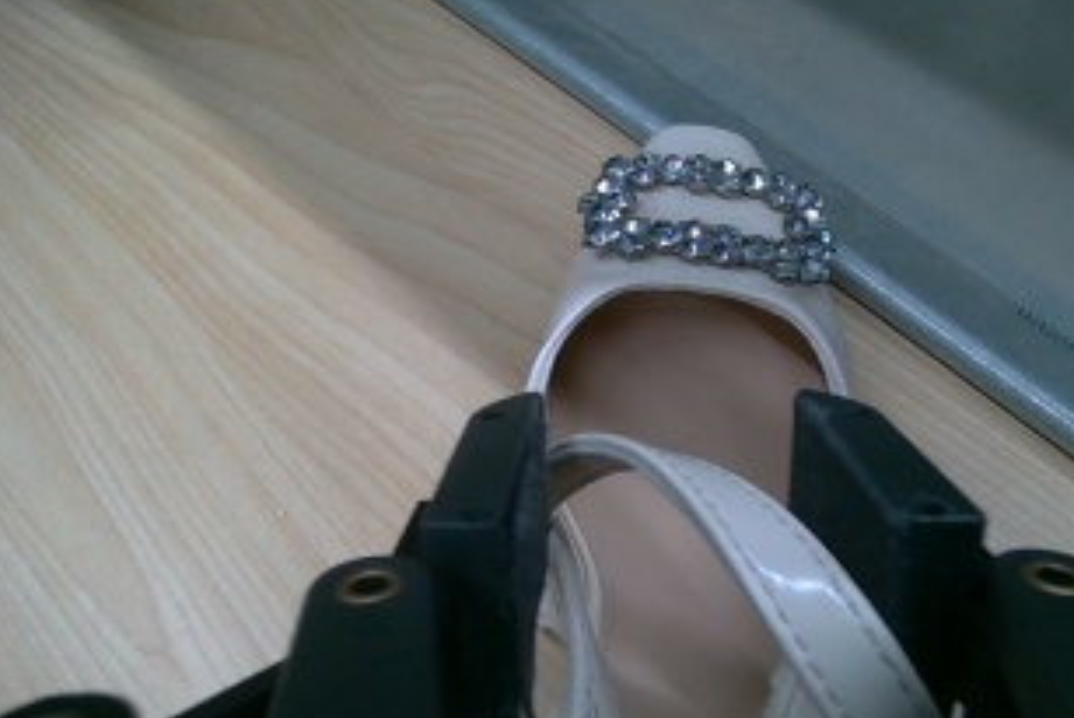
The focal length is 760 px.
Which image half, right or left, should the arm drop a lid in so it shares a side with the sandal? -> right
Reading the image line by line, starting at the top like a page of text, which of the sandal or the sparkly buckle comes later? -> the sandal
